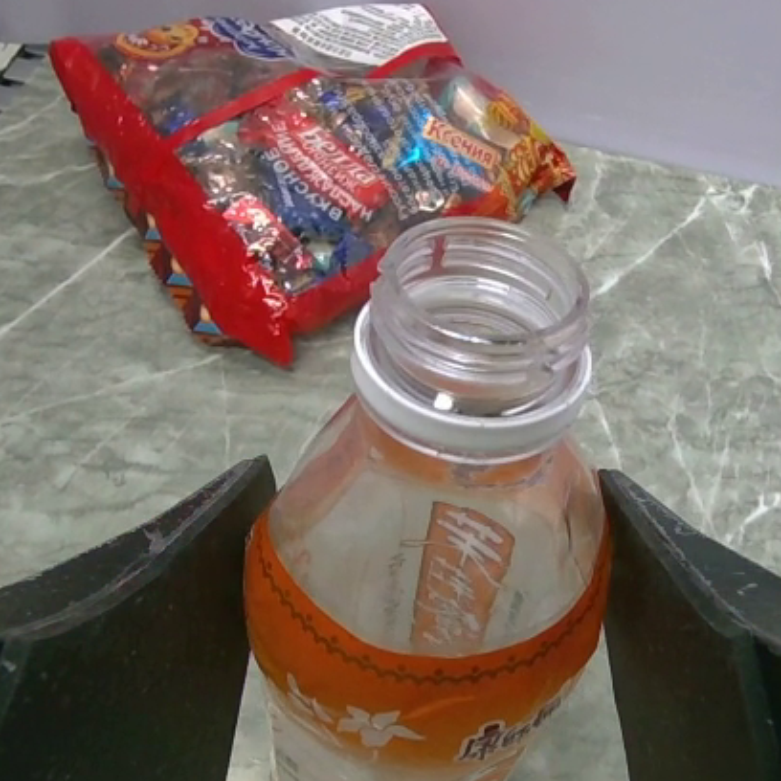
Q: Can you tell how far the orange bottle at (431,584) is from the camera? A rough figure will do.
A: 99 millimeters
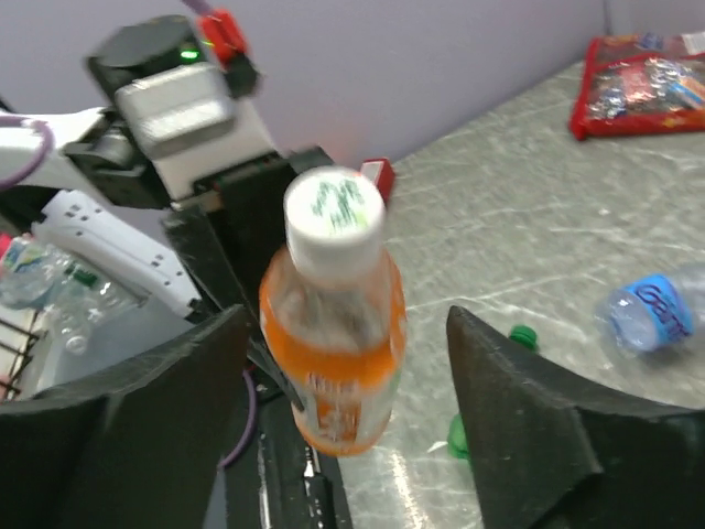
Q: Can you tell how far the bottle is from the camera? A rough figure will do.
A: 152 millimeters
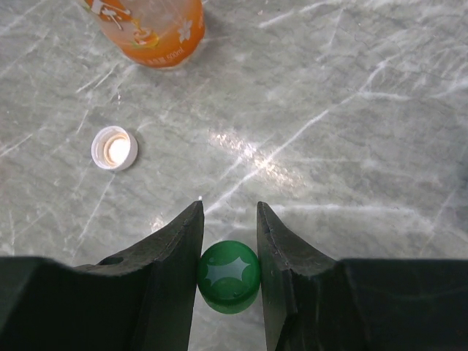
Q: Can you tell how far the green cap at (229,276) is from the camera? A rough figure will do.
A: 115 millimeters
